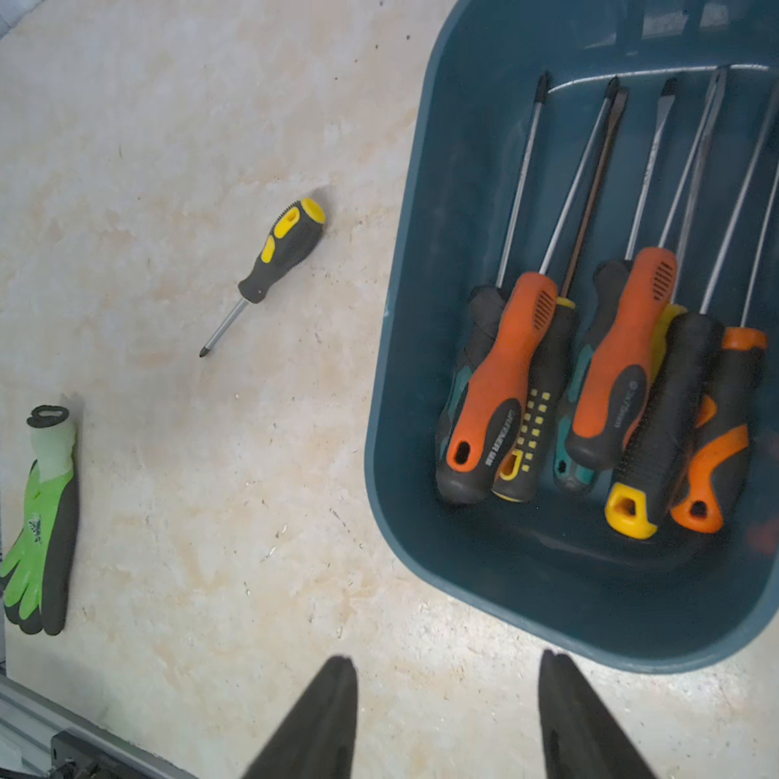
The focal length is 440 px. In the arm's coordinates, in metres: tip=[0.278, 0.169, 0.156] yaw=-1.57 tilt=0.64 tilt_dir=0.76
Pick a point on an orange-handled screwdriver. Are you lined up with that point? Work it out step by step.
Orange-handled screwdriver: pixel (494, 398)
Spot straight below the gripper: (580, 517)
Offset right in the picture: about -0.028 m
Offset up in the picture: about 0.054 m
Picture right, in the arm's axes = (cos(yaw), sin(yaw)) = (cos(-1.57), sin(-1.57)) = (0.001, -1.000)
Picture up, in the arm's axes = (-sin(yaw), cos(yaw)) = (1.000, 0.001)
Move = offset right * picture right + offset up * picture up = -0.028 * (0.001, -1.000) + 0.054 * (1.000, 0.001) = (0.054, 0.028) m
Target = tip + move = (0.278, 0.169) + (0.054, 0.028) = (0.332, 0.197) m
Length of the move = sqrt(0.054^2 + 0.028^2) = 0.061 m
Lined up (within 0.02 m)? 0.061 >= 0.02, so no
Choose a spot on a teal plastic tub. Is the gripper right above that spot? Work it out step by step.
Teal plastic tub: pixel (659, 604)
Spot straight below the gripper: (580, 517)
Offset right in the picture: about 0.037 m
Offset up in the picture: about -0.025 m
Picture right, in the arm's axes = (cos(yaw), sin(yaw)) = (cos(-1.57), sin(-1.57)) = (0.001, -1.000)
Picture up, in the arm's axes = (-sin(yaw), cos(yaw)) = (1.000, 0.001)
Move = offset right * picture right + offset up * picture up = 0.037 * (0.001, -1.000) + (-0.025) * (1.000, 0.001) = (-0.025, -0.037) m
Target = tip + move = (0.278, 0.169) + (-0.025, -0.037) = (0.253, 0.132) m
Length of the move = sqrt((-0.025)^2 + (-0.037)^2) = 0.045 m
Lined up (within 0.02 m)? 0.045 >= 0.02, so no
